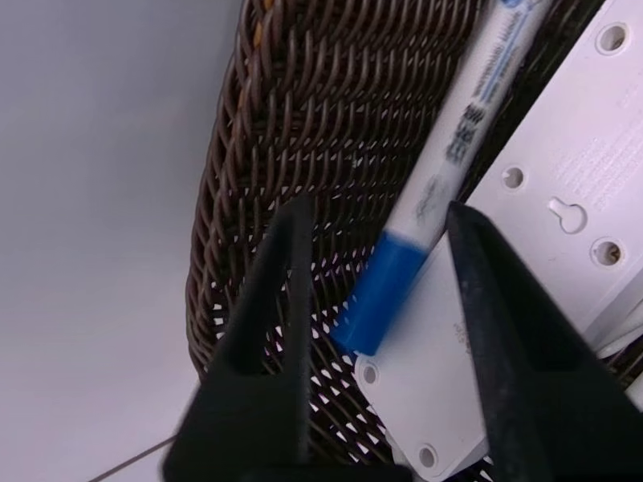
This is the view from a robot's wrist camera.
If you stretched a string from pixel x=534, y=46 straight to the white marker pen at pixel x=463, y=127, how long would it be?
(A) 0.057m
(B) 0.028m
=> A
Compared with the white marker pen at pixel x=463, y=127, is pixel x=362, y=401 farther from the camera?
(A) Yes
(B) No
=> A
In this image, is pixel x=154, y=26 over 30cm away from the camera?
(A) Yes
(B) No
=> B
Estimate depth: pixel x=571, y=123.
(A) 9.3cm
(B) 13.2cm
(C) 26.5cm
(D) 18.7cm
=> B
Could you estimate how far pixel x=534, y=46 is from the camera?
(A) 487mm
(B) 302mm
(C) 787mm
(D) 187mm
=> D
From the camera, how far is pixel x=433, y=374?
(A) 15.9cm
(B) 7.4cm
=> A
